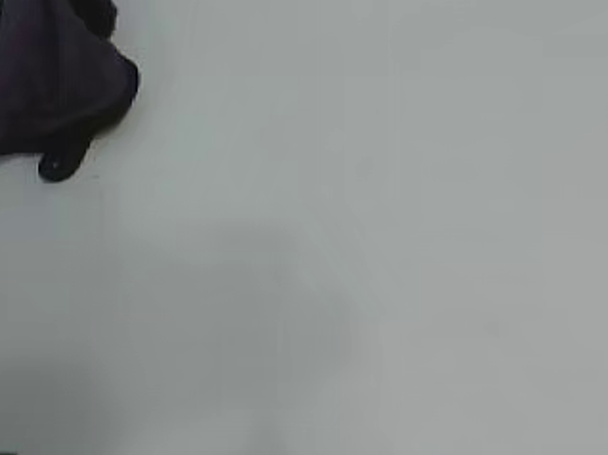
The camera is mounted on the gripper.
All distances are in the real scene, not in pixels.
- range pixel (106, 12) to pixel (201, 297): 5.2 inches
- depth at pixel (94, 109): 14.9 inches
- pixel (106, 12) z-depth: 16.0 inches
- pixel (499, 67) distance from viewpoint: 15.4 inches
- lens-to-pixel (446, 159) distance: 14.7 inches
